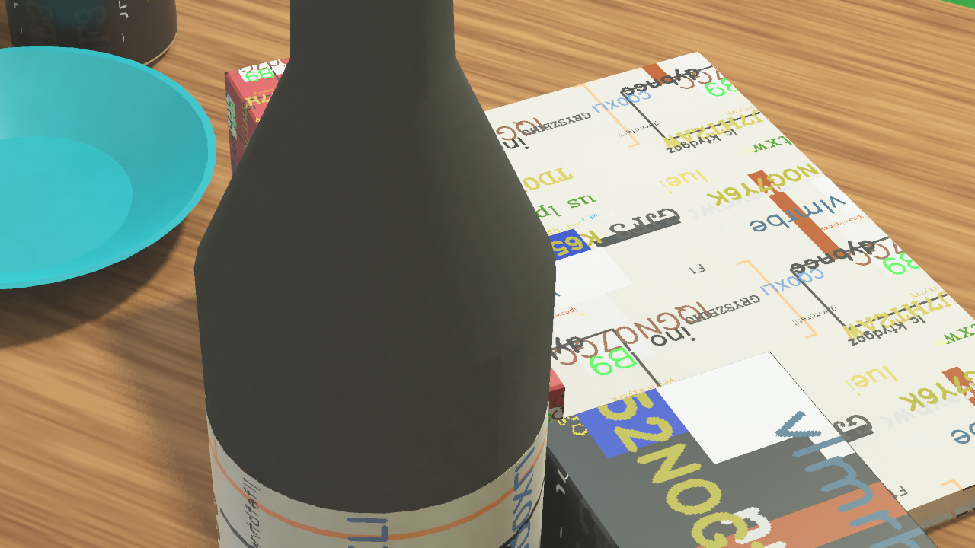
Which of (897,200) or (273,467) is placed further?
(897,200)

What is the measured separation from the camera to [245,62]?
0.809 metres

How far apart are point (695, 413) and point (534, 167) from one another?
0.265 m

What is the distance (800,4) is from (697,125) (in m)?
0.118

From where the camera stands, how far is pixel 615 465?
0.473 m

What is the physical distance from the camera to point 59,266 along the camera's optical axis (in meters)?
0.701

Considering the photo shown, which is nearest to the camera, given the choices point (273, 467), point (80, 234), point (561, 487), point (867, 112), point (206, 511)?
point (273, 467)

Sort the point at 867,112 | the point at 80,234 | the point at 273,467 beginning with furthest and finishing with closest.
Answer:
the point at 867,112
the point at 80,234
the point at 273,467

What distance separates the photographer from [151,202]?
28.56 inches

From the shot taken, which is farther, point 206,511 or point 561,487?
point 206,511

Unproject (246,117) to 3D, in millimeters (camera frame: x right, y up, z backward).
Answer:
(-76, 49, -637)

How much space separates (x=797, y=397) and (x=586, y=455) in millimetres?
56

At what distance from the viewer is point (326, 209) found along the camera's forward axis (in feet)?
1.276

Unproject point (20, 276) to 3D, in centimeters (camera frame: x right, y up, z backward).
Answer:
(-15.9, -0.1, -69.3)

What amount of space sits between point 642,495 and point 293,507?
8.7cm

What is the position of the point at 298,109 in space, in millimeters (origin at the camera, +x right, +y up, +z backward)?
(-36, 32, -388)

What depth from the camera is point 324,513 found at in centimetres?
42.3

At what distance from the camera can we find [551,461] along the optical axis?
18.73 inches

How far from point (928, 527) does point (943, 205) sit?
0.541ft

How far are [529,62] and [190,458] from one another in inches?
9.84

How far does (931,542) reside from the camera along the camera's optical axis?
1.501 feet

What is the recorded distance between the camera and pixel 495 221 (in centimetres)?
40.2
